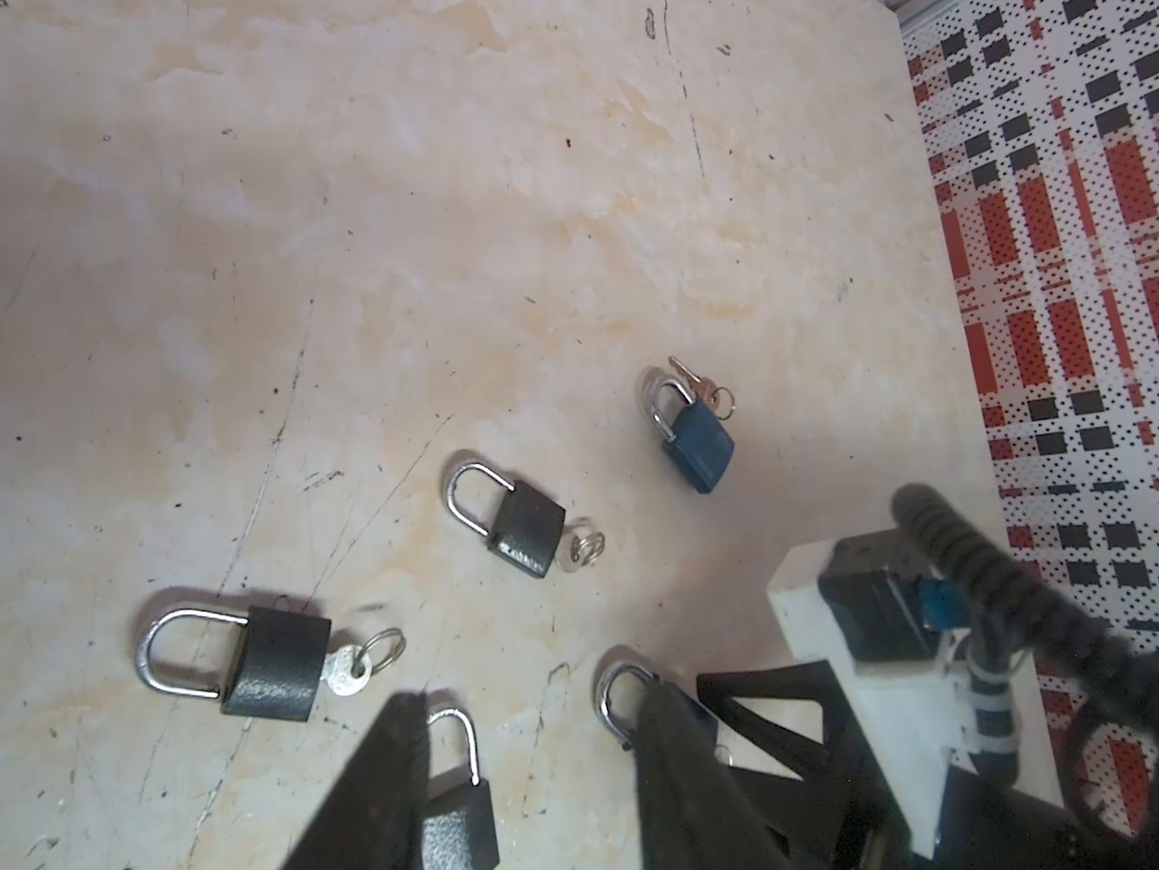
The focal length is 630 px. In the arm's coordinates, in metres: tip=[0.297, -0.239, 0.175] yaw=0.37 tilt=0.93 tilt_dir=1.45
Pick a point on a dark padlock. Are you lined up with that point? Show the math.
Dark padlock: pixel (527, 522)
Spot straight below the gripper: (284, 655)
Gap right in the picture ≈ 0.097 m
Gap up in the picture ≈ 0.046 m
Picture right, in the arm's axes = (cos(yaw), sin(yaw)) = (cos(0.37), sin(0.37)) = (0.932, 0.362)
Picture up, in the arm's axes = (-sin(yaw), cos(yaw)) = (-0.362, 0.932)
Move = gap right * picture right + gap up * picture up = 0.097 * (0.932, 0.362) + 0.046 * (-0.362, 0.932) = (0.074, 0.078) m
Target = tip + move = (0.297, -0.239) + (0.074, 0.078) = (0.371, -0.161) m
Length of the move = sqrt(0.074^2 + 0.078^2) = 0.108 m
Lined up (within 0.02 m)? 0.108 >= 0.02, so no
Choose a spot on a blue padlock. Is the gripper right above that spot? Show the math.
Blue padlock: pixel (696, 439)
Spot straight below the gripper: (284, 655)
Gap right in the picture ≈ 0.206 m
Gap up in the picture ≈ 0.093 m
Picture right, in the arm's axes = (cos(yaw), sin(yaw)) = (cos(0.37), sin(0.37)) = (0.932, 0.362)
Picture up, in the arm's axes = (-sin(yaw), cos(yaw)) = (-0.362, 0.932)
Move = gap right * picture right + gap up * picture up = 0.206 * (0.932, 0.362) + 0.093 * (-0.362, 0.932) = (0.158, 0.161) m
Target = tip + move = (0.297, -0.239) + (0.158, 0.161) = (0.455, -0.078) m
Length of the move = sqrt(0.158^2 + 0.161^2) = 0.226 m
Lined up (within 0.02 m)? 0.226 >= 0.02, so no
